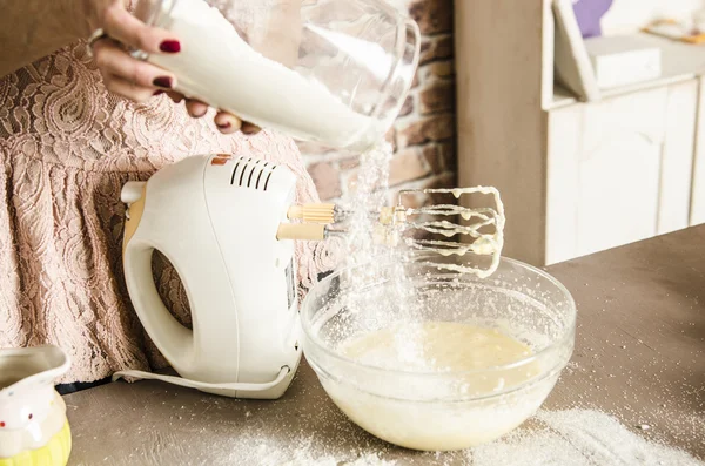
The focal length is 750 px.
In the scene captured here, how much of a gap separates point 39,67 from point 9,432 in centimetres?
48

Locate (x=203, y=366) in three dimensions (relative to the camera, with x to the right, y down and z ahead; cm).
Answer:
(-19, 17, 98)

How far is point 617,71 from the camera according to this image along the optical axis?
5.78 ft

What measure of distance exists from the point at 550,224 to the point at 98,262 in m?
1.13

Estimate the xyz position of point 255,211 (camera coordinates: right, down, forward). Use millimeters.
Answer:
(-117, -26, 908)

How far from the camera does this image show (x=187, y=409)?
38.1 inches

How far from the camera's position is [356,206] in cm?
92

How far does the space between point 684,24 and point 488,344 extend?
1432mm

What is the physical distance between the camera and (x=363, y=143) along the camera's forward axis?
79 centimetres

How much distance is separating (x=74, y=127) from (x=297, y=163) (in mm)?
347

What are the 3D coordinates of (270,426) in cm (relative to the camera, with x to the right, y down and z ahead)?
(-10, 24, 92)

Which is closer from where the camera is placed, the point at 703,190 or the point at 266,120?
the point at 266,120

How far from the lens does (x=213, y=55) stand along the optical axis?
2.14 feet

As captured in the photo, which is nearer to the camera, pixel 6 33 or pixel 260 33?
pixel 260 33

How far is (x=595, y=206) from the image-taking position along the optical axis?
73.0 inches

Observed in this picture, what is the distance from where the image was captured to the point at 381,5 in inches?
30.4

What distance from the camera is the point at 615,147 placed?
1822 mm

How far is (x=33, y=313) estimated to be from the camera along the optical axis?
102cm

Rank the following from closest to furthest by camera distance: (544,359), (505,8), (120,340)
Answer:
(544,359) < (120,340) < (505,8)

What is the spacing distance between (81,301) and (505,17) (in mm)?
1170

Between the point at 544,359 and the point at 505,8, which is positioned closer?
the point at 544,359

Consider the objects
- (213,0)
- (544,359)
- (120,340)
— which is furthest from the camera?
(120,340)

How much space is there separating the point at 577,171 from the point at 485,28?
406 mm
